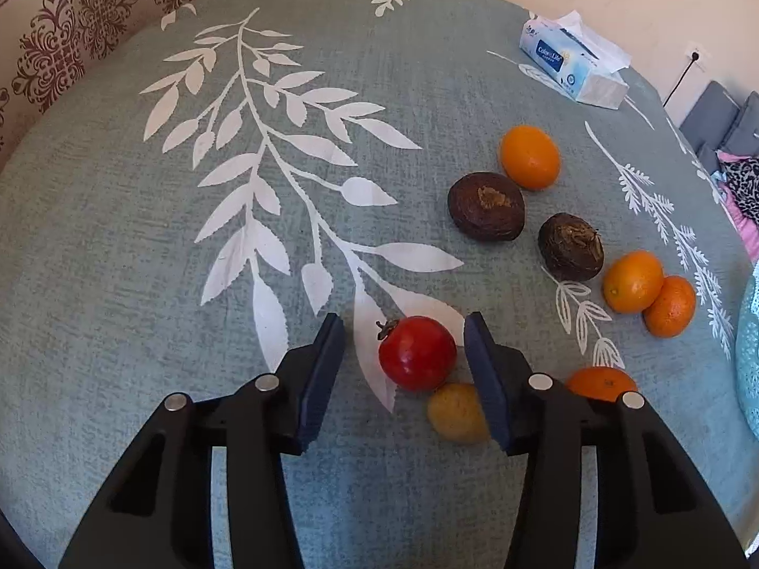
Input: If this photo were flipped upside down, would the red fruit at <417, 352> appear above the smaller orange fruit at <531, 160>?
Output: Yes
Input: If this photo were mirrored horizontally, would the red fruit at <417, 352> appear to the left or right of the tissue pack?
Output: Right
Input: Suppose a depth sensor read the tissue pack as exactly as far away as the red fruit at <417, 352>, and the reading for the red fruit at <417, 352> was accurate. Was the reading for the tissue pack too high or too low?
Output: Too low
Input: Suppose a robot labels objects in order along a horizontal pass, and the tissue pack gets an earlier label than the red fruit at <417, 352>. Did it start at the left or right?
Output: Right
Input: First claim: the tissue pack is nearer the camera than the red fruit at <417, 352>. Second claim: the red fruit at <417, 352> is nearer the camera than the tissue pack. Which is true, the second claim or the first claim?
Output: The second claim
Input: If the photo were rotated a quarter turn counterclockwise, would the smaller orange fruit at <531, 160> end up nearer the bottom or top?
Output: Top
